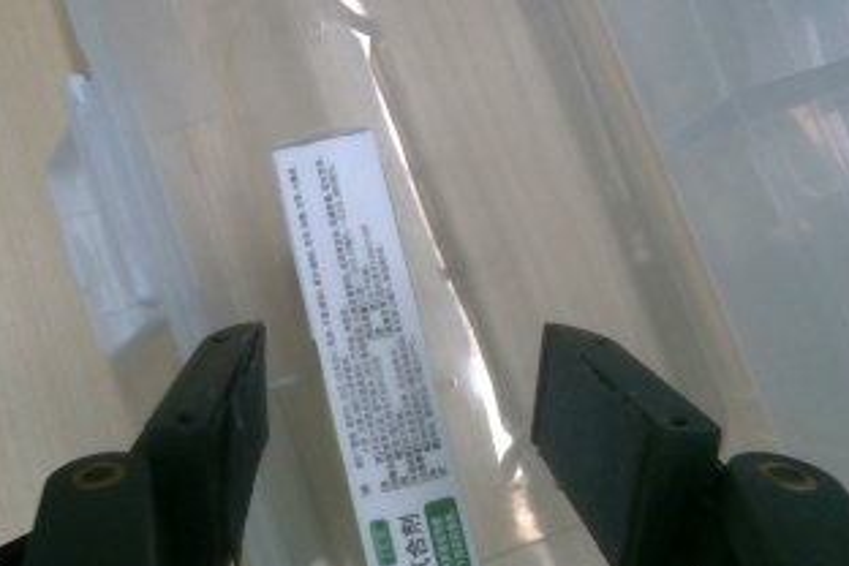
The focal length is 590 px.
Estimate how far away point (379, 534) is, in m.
0.145
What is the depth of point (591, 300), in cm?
24.8
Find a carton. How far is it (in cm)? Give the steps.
Position in the image: (385, 409)
Opposite edges: (332, 413), (433, 389)
Size in the image = √((433 - 332)² + (413 - 389)²) = 104 px
Actual size ≈ 2.6 cm
Depth = focal length · actual size / size in the image = 590 · 2.6 / 104 = 14.8 cm
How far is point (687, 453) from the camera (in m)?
0.070
